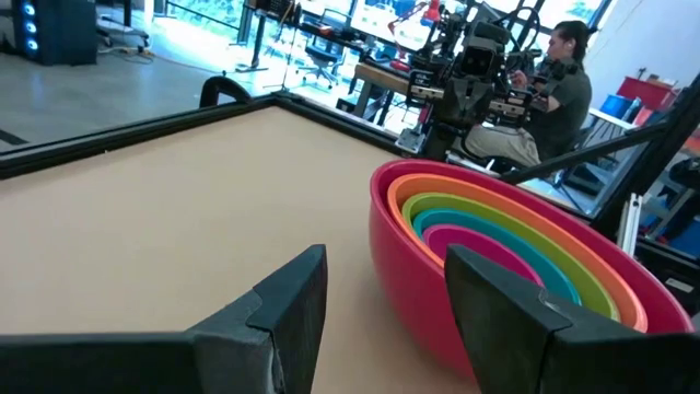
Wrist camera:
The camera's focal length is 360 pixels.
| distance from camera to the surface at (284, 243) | 39.0 centimeters |
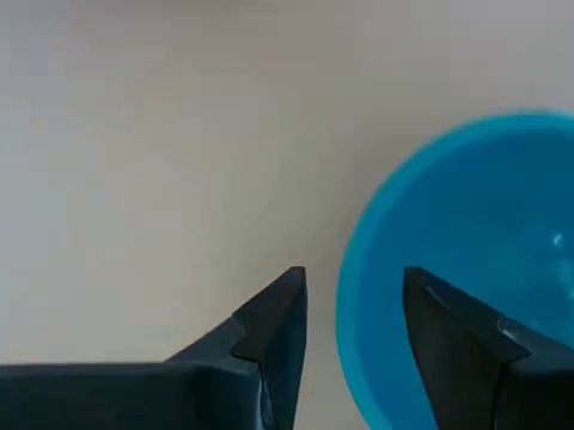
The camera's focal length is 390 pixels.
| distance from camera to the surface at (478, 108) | 18.8 centimeters |
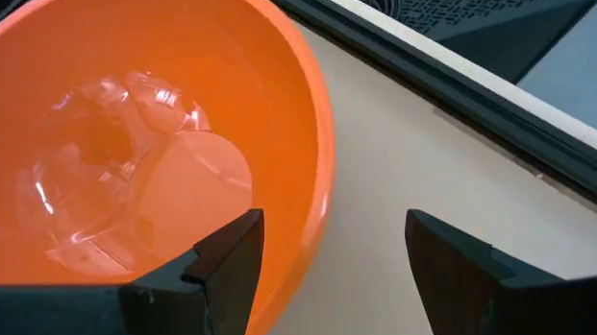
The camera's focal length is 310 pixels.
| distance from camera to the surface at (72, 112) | 23.8 centimeters |
